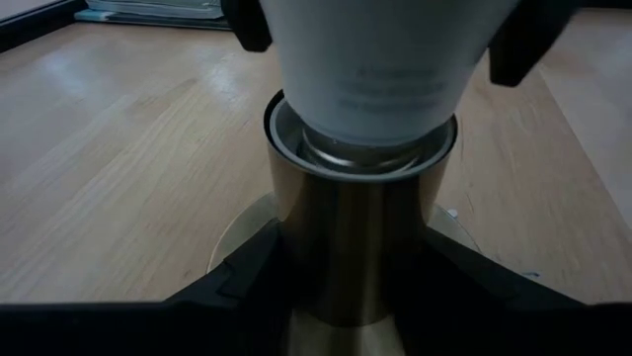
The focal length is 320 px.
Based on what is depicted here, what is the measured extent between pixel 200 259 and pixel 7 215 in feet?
0.337

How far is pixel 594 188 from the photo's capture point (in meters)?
0.156

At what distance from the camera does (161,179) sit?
16.7cm

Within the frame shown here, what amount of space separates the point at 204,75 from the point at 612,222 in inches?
10.58

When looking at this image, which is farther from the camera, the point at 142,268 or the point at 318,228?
the point at 142,268

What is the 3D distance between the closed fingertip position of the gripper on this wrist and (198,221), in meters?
0.075

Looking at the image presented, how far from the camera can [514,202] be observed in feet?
0.494

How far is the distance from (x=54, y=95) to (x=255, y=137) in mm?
167

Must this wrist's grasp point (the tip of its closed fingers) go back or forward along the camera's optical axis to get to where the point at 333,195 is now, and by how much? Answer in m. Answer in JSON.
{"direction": "back", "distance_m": 0.047}

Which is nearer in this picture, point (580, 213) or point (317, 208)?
point (317, 208)

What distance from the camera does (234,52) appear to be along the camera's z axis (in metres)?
0.286

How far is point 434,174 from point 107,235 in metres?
0.143

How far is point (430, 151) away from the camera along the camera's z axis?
0.208 ft

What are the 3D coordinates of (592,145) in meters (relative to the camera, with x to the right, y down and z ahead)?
(0.157, -0.020, 0.180)

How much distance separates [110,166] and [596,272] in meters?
0.234

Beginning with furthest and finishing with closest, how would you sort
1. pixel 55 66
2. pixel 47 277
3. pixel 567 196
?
pixel 55 66, pixel 567 196, pixel 47 277

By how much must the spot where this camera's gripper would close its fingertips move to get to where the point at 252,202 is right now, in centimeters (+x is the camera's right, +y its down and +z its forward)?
(-4.2, -0.9, 4.5)

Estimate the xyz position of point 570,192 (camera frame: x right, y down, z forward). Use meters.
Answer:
(0.123, 0.006, 0.155)

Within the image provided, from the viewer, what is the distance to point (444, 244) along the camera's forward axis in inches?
3.32

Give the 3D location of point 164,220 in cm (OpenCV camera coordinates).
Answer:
(-7.1, 1.8, 14.7)

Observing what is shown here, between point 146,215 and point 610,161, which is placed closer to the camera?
point 146,215

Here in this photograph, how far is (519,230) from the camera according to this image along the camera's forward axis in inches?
5.45

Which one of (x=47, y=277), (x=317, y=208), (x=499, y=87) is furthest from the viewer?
(x=499, y=87)

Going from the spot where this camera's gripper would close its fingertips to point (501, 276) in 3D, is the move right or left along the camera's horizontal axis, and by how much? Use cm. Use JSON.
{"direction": "right", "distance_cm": 2.8}

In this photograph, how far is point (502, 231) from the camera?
0.139m

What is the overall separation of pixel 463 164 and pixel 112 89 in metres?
0.252

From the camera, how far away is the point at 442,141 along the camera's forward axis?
0.211ft
